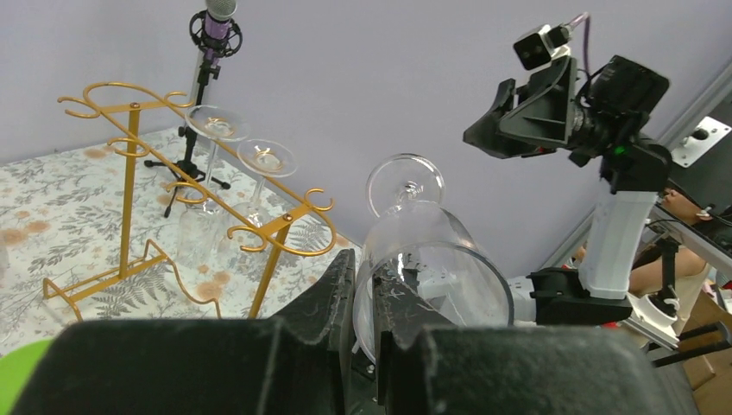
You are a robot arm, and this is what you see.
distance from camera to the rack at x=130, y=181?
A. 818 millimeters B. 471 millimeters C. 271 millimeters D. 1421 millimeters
B
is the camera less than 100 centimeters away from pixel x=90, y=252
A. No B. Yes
B
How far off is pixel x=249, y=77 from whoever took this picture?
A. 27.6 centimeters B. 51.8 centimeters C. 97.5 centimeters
C
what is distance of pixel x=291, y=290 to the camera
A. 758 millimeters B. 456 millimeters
A
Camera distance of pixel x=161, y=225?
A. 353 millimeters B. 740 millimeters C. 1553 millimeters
B
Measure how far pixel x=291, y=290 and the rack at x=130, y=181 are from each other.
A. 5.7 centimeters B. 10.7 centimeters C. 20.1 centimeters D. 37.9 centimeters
D
